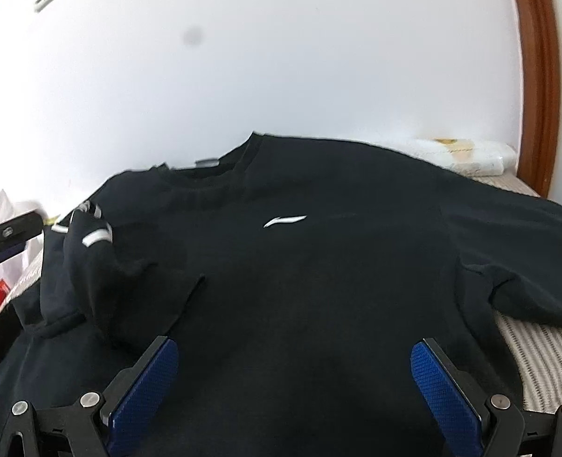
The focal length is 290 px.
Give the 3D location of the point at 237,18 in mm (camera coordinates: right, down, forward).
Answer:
(-64, -301, 328)

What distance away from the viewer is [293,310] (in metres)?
0.209

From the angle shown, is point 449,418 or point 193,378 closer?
point 449,418

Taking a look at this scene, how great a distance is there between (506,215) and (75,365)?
478mm

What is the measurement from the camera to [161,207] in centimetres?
39.5

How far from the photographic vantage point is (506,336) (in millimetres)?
141

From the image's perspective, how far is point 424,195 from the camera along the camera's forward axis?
0.311 metres

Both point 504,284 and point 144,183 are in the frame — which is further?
point 144,183

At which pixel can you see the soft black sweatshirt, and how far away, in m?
[313,295], 0.217 m

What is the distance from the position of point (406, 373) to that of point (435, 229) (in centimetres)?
15.7

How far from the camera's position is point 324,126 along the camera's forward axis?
1.326 feet

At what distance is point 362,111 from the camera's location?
1.282 feet

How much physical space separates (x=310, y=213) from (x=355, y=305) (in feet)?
0.480

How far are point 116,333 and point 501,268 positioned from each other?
1.003 feet

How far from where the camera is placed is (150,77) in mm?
366

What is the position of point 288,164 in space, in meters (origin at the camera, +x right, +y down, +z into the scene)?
(0.010, -0.086, 0.379)

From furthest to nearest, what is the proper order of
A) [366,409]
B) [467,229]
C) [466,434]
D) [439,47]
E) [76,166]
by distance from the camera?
[76,166]
[439,47]
[467,229]
[366,409]
[466,434]

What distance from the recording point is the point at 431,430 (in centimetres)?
10.6
